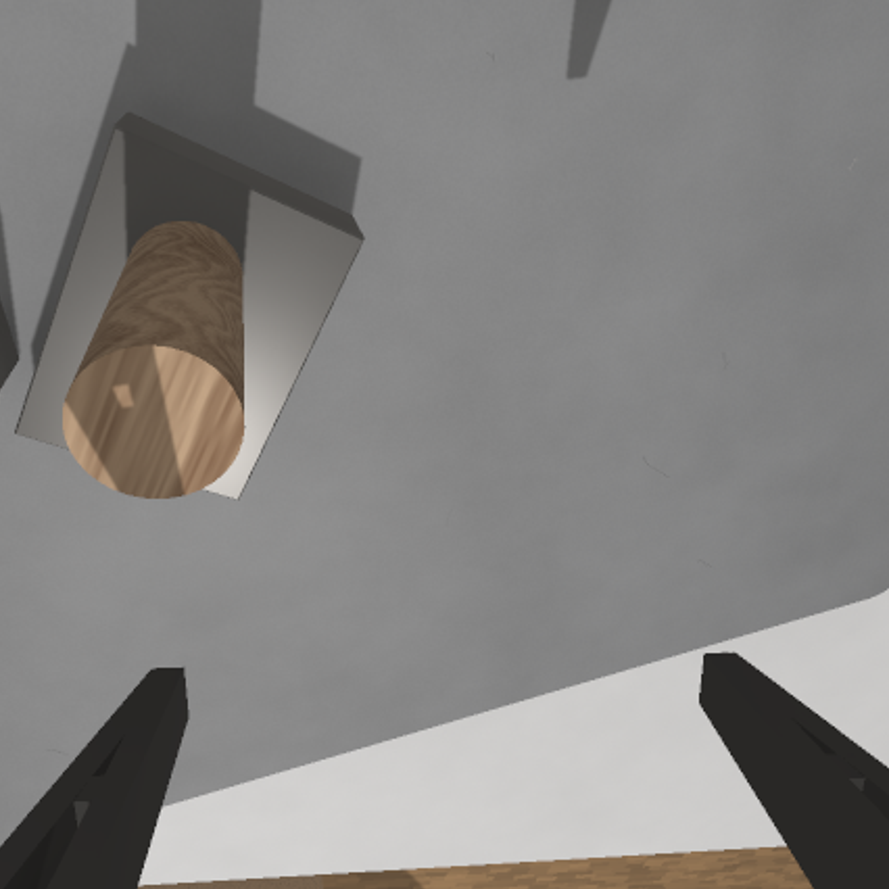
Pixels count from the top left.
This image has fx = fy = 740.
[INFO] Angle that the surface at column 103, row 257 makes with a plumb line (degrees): 90
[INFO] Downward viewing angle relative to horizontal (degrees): 56
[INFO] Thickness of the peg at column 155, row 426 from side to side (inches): 0.9
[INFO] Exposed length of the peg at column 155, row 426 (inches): 2.5
